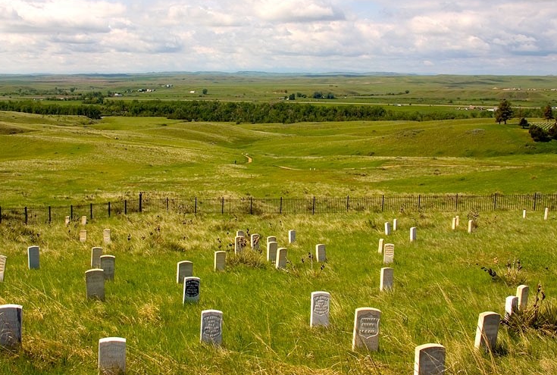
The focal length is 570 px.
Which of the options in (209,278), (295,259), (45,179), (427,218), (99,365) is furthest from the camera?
(45,179)

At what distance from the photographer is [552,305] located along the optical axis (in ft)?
32.4

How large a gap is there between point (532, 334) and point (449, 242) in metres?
10.7

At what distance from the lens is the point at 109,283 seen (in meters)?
13.5

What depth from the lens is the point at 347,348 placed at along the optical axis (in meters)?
8.88

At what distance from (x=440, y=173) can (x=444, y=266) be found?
1812 inches

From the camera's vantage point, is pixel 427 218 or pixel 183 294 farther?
pixel 427 218

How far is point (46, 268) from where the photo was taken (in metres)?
15.3

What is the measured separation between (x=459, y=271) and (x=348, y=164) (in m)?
60.5

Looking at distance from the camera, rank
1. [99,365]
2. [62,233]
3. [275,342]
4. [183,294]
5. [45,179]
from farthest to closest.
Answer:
[45,179]
[62,233]
[183,294]
[275,342]
[99,365]

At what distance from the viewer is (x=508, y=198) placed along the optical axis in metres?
43.2

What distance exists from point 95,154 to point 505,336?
74.5 meters

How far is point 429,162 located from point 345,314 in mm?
64729

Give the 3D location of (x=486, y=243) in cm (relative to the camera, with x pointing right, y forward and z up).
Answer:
(732, 1971, -197)

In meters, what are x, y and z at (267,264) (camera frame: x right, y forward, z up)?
(-0.32, 16.13, -2.19)

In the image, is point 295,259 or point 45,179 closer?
point 295,259

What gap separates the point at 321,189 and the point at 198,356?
41.8 m

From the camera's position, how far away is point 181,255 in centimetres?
1767

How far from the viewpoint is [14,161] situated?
67868 millimetres

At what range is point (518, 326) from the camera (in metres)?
9.56

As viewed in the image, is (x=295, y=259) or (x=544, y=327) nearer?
(x=544, y=327)

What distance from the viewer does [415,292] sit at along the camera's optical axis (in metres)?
12.8

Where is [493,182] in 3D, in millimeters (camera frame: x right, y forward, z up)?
(19934, 52097, 487)
